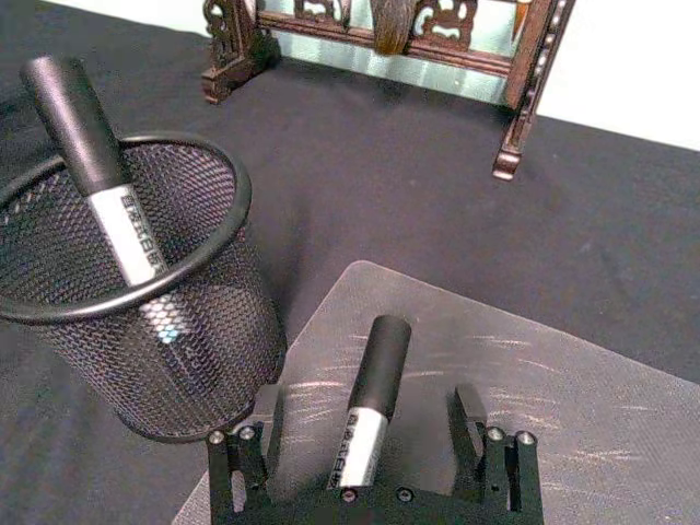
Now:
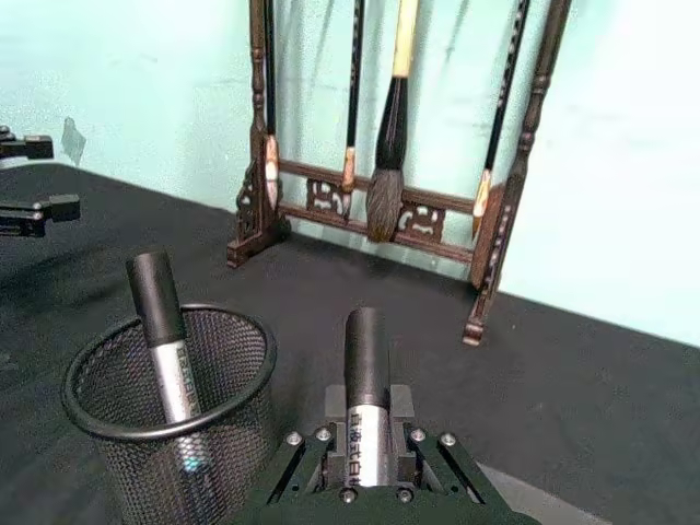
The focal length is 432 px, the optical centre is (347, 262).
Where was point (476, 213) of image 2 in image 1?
[520, 0]
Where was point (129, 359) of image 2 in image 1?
[65, 214]
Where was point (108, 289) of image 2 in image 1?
hidden
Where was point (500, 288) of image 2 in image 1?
[539, 110]
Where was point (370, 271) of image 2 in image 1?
[379, 99]
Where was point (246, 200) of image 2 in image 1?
[217, 10]
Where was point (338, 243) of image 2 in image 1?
[340, 66]
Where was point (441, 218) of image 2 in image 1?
[471, 13]
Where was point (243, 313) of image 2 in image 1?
[204, 143]
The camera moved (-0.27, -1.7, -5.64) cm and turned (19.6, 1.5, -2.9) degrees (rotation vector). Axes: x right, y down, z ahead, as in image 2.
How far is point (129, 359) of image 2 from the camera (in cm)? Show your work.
In image 1: (65, 214)
Lens distortion: small
Corrected for the turn = (65, 214) rotated by (-19.6, -1.5, 2.9) degrees = (43, 349)
Shift in x = 43 - 129 = -86 px
Pixels from centre = 43 - 347 = -304 px
Depth = (focal length * move right - pixels from centre * move ahead) / shift = (432 * (-0.27) - (-304) * (-5.64)) / (-86) = (-116.64 - 1714.56) / (-86) = -1831.2 / (-86) = 21.3 cm
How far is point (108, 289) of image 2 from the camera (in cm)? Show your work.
In image 1: hidden, so can't triangulate
Depth by eye ≈ 40.2 cm
